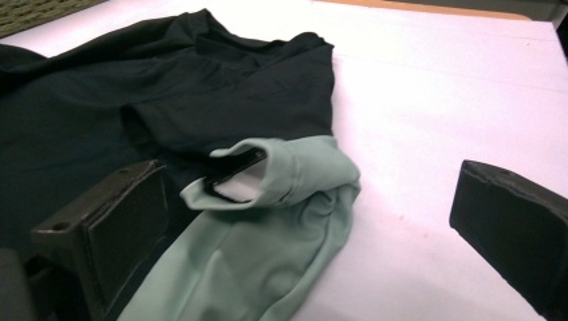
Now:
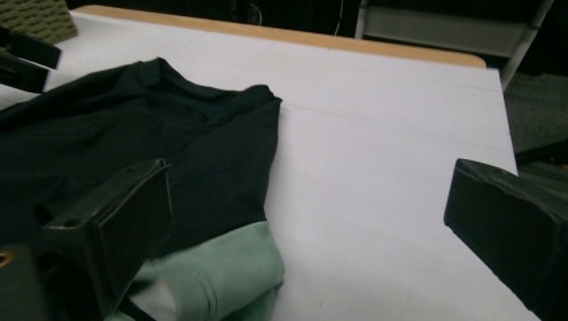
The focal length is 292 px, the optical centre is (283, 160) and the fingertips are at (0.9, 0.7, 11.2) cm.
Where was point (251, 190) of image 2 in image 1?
[316, 110]
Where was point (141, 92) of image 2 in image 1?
[190, 42]
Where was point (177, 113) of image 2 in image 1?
[230, 57]
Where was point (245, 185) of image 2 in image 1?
[310, 105]
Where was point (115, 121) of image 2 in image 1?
[172, 63]
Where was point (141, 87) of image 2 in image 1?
[189, 37]
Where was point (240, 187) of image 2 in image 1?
[305, 107]
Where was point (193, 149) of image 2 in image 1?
[253, 80]
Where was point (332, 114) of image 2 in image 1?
[383, 61]
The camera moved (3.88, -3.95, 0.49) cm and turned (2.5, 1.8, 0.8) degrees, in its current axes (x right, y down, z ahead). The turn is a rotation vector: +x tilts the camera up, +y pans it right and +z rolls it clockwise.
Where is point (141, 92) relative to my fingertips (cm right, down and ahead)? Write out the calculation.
Same point in image 1: (190, 42)
Lens distortion: small
With the camera's turn undone = (190, 42) rotated by (-2.5, -1.8, -0.8) degrees = (180, 57)
Parallax in x = 180 - 141 = 39 px
Pixels from centre = 180 - 283 = -103 px
Depth = (focal length · move right - pixels from centre · move ahead) / parallax = (292 · 3.88 - (-103) · 0.49) / 39 = (1132.96 - (-50.47)) / 39 = 1183.43 / 39 = 30.3 cm
Right of the camera ≈ -14.9 cm
Down from the camera ≈ -7.0 cm
From the fingertips = (right, down, depth) - fingertips = (-14.9, -7.0, 30.3) - (0.9, 0.7, 11.2) = (-15.8, -7.7, 19.1) cm
Between the fingers? no
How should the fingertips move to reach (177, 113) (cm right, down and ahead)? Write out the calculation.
Same point in image 1: (230, 57)
Lens distortion: small
With the camera's turn undone = (230, 57) rotated by (-2.5, -1.8, -0.8) degrees = (220, 71)
Parallax in x = 220 - 177 = 43 px
Pixels from centre = 220 - 283 = -63 px
Depth = (focal length · move right - pixels from centre · move ahead) / parallax = (292 · 3.88 - (-63) · 0.49) / 43 = (1132.96 - (-30.87)) / 43 = 1163.83 / 43 = 27.1 cm
Right of the camera = (x - centre x) · depth / focal length = (177 - 283) · 27.1 / 292 = -9.8 cm
Down from the camera = (y - centre y) · depth / focal length = (113 - 160) · 27.1 / 292 = -4.4 cm
From the fingertips = (right, down, depth) - fingertips = (-9.8, -4.4, 27.1) - (0.9, 0.7, 11.2) = (-10.7, -5.1, 15.9) cm
Between the fingers? no
